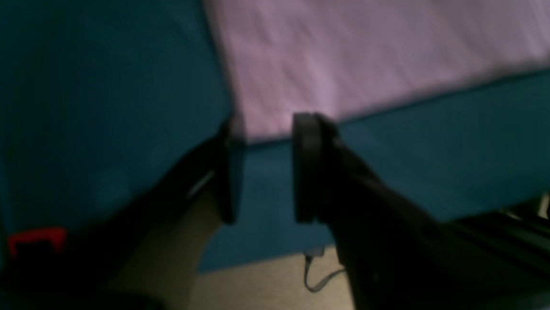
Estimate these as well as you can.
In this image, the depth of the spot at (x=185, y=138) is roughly 15cm.
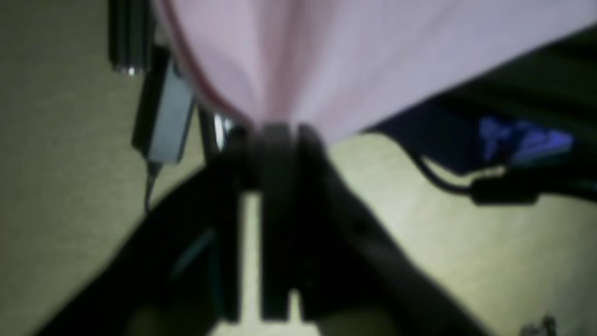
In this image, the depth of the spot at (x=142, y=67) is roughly 84cm.
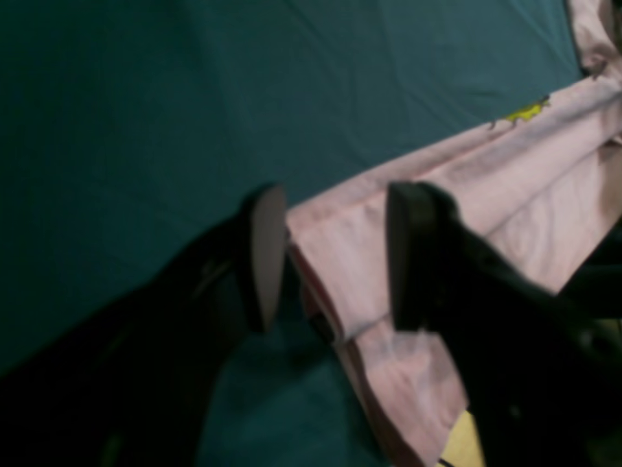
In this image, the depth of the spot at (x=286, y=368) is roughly 21cm.
